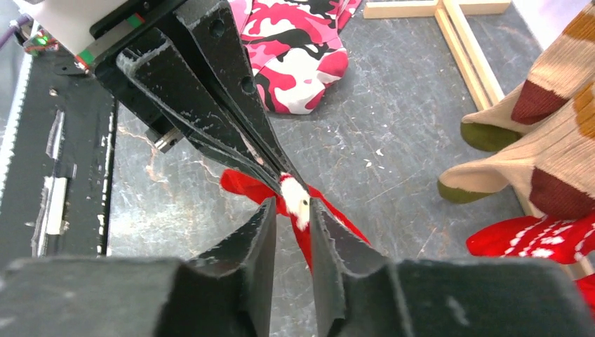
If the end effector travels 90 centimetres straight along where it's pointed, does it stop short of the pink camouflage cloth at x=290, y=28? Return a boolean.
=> False
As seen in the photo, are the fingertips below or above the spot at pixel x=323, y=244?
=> Above
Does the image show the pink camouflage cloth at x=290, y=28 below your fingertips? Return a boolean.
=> False
